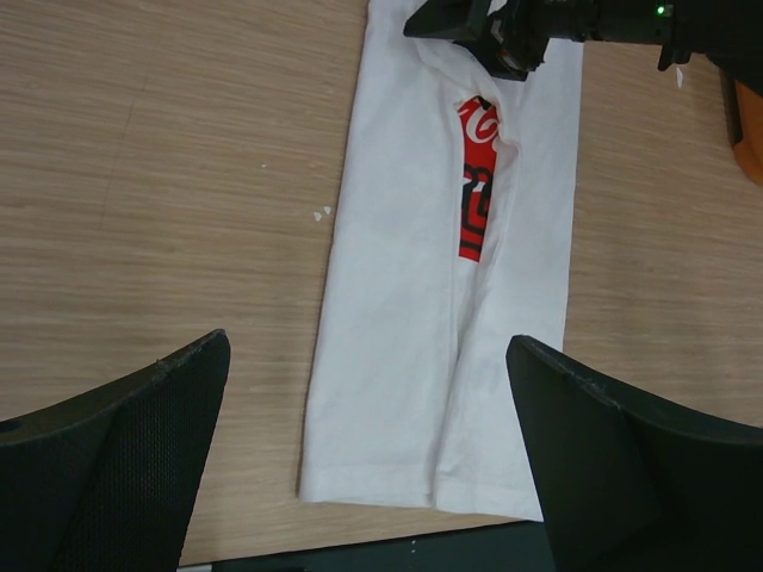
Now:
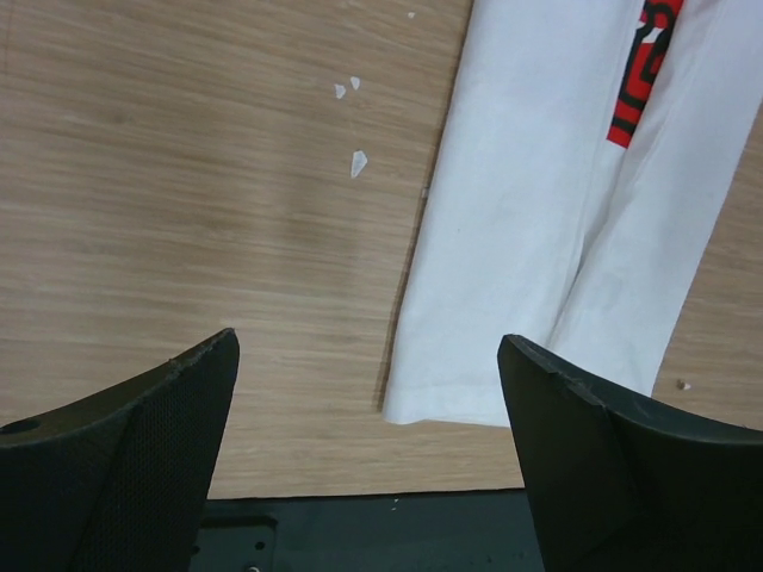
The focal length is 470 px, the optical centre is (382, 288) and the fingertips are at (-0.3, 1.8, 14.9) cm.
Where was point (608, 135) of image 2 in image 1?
[460, 253]
